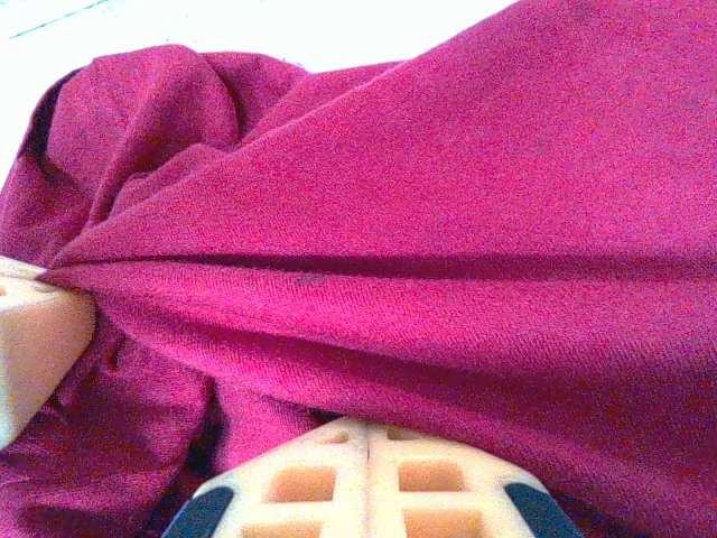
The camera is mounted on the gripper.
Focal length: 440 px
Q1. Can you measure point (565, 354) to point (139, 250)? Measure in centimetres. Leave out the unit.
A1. 10.2

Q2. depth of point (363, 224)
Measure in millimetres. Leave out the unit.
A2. 107

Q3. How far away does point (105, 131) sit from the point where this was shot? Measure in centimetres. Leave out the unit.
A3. 20.3

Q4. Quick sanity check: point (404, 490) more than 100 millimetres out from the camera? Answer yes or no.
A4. no

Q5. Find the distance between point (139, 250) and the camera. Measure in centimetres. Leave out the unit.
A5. 11.1

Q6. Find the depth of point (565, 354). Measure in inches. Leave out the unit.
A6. 3.2

